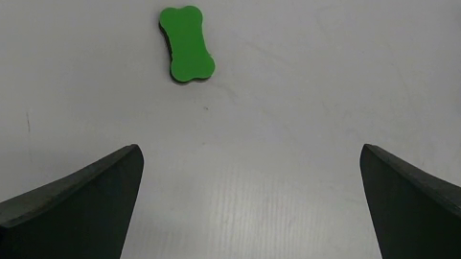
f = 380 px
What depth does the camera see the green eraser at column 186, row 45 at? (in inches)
14.0 inches
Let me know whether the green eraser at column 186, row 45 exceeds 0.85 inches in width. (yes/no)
yes
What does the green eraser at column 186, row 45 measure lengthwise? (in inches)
2.8 inches
